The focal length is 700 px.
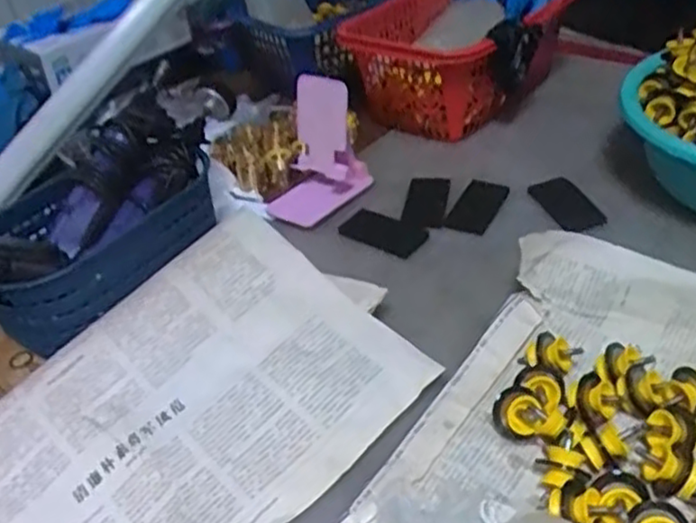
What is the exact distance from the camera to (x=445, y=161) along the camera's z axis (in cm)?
75.9

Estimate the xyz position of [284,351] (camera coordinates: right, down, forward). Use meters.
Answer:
(-0.047, 0.067, 0.520)

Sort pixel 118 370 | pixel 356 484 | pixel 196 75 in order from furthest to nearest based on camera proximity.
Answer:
pixel 196 75 > pixel 118 370 > pixel 356 484

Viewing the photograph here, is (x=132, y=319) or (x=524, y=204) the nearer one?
(x=132, y=319)

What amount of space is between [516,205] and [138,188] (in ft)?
1.172

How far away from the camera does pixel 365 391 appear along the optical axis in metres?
0.491

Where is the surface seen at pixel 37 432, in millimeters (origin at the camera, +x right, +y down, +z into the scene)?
(-218, 120, 489)

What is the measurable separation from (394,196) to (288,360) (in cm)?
26.1

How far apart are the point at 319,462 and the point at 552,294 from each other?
22.8 centimetres

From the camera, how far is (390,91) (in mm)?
810

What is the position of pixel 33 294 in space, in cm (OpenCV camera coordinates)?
(-23.9, 2.5, 53.0)

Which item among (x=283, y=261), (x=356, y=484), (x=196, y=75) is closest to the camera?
(x=356, y=484)

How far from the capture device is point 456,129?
2.601ft

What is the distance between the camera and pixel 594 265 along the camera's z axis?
54.1cm

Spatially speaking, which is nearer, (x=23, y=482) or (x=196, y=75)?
(x=23, y=482)

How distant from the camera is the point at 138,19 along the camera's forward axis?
0.671m

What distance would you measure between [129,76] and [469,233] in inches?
15.58

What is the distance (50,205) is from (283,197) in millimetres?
225

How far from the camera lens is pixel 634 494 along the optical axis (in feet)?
1.313

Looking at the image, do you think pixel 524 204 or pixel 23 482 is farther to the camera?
pixel 524 204

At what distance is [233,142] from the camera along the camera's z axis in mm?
805

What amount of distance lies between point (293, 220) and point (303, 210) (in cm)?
1.6

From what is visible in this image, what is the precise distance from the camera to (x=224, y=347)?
0.525m
